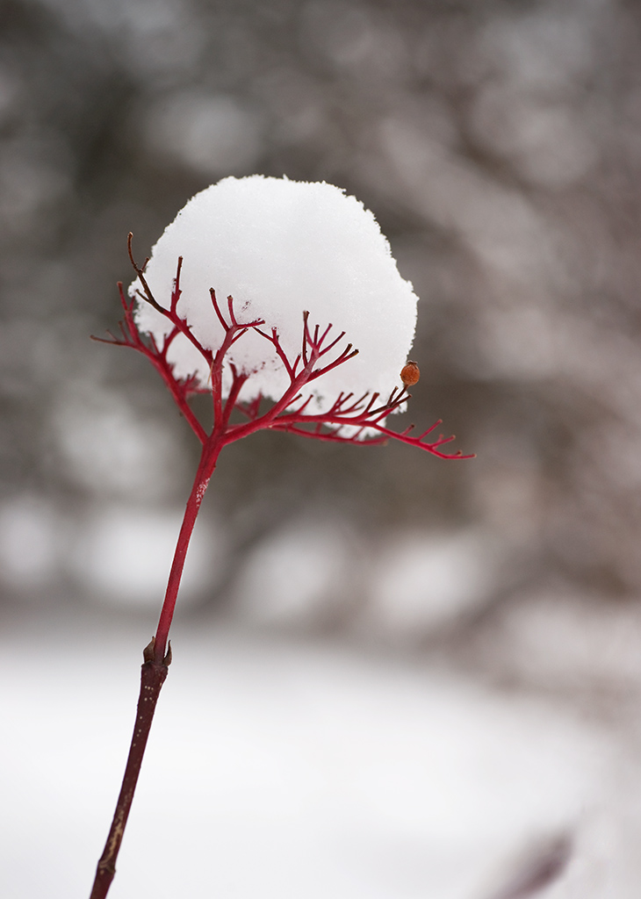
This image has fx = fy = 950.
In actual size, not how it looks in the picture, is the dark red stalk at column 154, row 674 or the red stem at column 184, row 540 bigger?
bigger is the dark red stalk
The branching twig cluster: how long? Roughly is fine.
Best guess, 2 inches.
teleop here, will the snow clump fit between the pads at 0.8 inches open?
no
